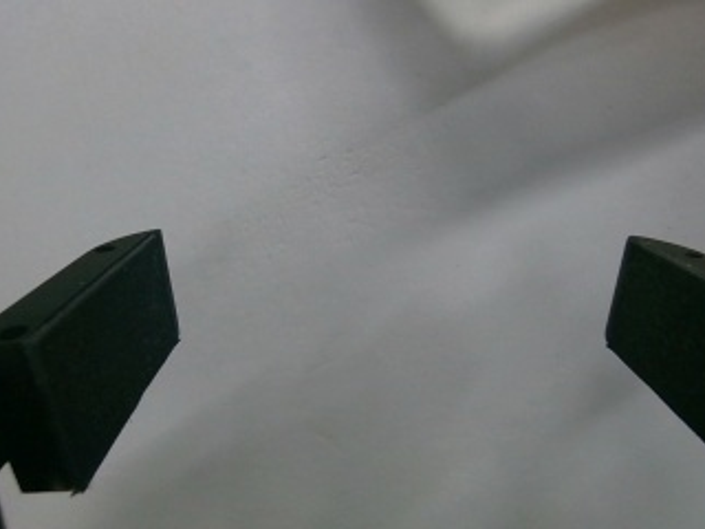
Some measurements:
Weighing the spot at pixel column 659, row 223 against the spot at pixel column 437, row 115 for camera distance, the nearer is the spot at pixel column 659, row 223.
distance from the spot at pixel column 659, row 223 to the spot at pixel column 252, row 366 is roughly 12.8 centimetres
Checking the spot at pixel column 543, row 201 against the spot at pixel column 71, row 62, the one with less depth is the spot at pixel column 543, row 201.
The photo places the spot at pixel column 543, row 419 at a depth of 12.2 centimetres.
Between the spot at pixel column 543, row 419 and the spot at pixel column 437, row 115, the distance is 10.4 centimetres.
